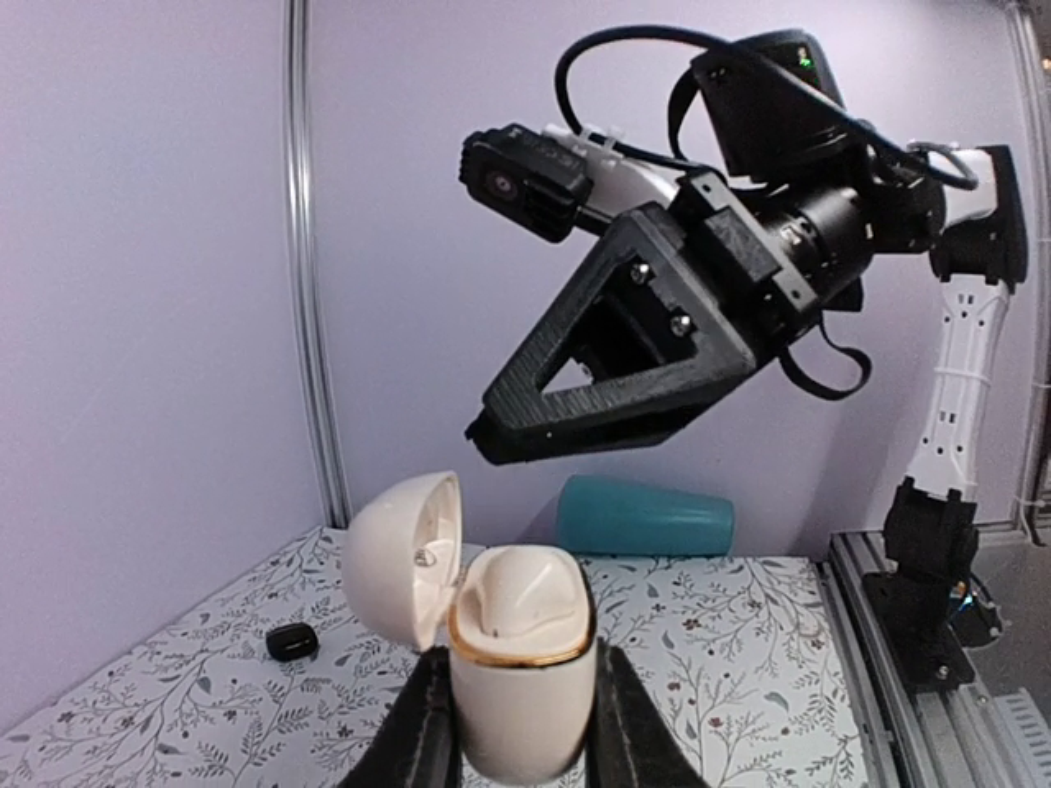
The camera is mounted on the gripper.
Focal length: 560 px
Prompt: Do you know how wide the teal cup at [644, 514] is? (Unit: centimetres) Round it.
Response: Approximately 9 cm

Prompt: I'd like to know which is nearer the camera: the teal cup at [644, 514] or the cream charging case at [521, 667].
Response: The cream charging case

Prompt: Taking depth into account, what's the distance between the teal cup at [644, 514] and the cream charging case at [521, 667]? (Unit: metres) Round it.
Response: Approximately 0.62 m

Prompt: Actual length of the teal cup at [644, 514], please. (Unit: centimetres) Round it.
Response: Approximately 21 cm

